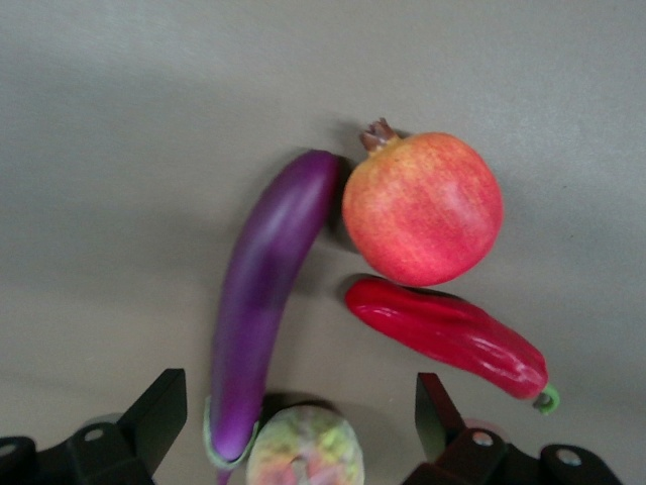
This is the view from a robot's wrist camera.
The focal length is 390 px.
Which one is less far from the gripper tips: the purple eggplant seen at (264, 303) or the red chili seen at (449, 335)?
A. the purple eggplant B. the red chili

A

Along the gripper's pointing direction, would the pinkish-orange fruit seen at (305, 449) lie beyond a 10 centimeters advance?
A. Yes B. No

B

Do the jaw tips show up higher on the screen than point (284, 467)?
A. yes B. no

A

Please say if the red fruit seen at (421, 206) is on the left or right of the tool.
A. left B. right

B

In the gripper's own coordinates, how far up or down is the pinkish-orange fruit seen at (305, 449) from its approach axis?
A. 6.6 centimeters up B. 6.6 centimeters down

B

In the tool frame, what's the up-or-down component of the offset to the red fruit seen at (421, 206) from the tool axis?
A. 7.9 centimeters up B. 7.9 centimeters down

A

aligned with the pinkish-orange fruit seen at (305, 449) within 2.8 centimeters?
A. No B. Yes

A

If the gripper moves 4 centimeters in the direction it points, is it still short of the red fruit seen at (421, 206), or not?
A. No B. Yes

A

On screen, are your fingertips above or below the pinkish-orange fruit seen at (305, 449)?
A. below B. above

B

